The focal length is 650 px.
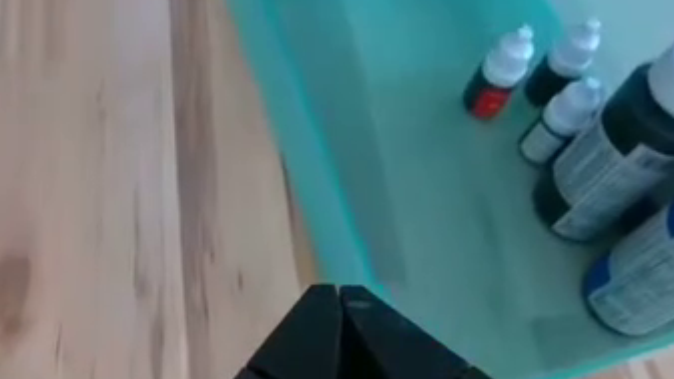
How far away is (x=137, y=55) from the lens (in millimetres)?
294

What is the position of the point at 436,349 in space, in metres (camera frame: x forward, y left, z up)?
(0.080, -0.012, -0.020)

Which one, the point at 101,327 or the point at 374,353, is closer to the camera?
the point at 374,353

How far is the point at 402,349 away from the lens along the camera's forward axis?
0.080 metres

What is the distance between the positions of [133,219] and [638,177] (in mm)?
188

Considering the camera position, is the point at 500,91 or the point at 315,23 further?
the point at 315,23

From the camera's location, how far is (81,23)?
297mm

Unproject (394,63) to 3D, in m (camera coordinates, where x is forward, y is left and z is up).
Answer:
(0.318, -0.027, 0.061)

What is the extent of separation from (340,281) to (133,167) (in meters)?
0.099

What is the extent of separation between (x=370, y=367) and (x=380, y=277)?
7.18 inches

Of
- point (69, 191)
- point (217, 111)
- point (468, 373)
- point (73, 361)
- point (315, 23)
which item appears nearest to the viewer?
point (468, 373)

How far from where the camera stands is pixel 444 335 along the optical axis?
0.254 metres

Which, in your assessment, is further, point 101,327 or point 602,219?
point 602,219

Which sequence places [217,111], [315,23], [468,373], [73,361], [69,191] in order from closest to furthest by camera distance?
[468,373]
[73,361]
[69,191]
[217,111]
[315,23]

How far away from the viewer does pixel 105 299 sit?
0.235 metres

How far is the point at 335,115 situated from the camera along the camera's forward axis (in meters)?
0.297

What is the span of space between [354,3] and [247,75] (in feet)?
0.242

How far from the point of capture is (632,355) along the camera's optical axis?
26.3 centimetres

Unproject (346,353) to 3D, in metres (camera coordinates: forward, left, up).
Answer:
(0.086, -0.001, -0.022)

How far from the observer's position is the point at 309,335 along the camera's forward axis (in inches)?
3.29

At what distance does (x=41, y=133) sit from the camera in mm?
264

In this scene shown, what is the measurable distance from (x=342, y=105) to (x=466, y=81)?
64 millimetres

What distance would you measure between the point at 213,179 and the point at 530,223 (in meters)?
0.136
